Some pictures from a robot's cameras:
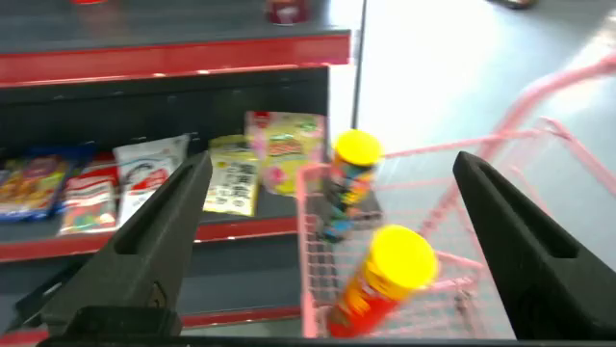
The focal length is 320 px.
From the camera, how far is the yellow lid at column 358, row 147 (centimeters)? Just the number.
43.7
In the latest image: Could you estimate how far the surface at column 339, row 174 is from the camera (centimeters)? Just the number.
45.4
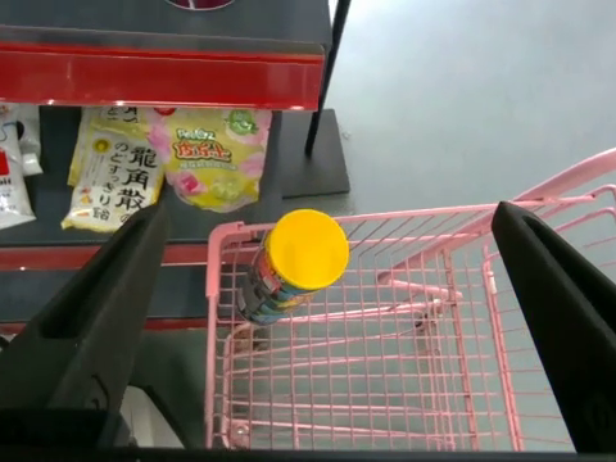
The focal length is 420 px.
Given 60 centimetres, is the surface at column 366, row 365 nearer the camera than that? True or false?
false
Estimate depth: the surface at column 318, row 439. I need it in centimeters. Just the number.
98.4
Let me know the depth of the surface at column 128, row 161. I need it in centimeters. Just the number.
63.9
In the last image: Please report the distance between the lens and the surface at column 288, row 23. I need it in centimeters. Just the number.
27.0
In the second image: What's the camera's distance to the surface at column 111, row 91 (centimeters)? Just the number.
26.2
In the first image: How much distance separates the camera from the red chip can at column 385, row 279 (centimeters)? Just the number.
30.7
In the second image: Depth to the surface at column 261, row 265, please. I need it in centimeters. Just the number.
37.7
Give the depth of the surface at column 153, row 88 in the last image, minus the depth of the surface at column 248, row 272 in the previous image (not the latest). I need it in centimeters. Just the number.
-76.4
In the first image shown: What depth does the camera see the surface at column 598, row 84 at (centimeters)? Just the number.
201.6
